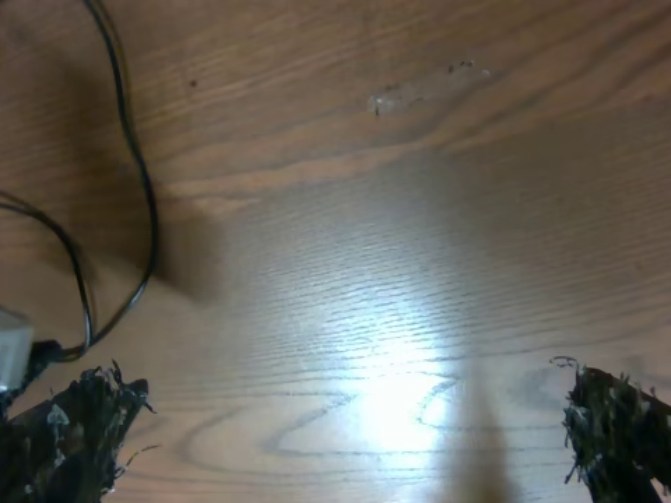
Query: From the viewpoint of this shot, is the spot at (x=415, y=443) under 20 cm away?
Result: no
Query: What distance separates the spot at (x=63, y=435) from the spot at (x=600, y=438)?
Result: 96 mm
